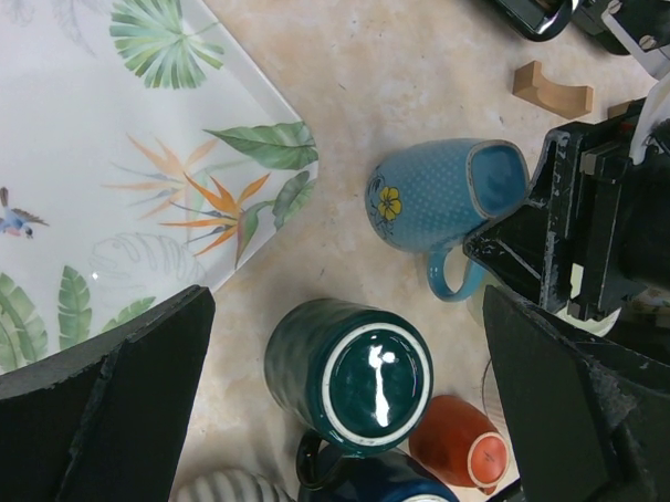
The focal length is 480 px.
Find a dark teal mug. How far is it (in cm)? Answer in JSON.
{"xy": [346, 358], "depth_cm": 26.7}
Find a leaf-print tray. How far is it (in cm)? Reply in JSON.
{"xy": [95, 158], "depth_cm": 29.3}
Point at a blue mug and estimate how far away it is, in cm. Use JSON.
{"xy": [447, 186], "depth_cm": 30.6}
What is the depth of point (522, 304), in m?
0.123
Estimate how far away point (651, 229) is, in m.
0.203
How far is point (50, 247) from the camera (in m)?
0.280
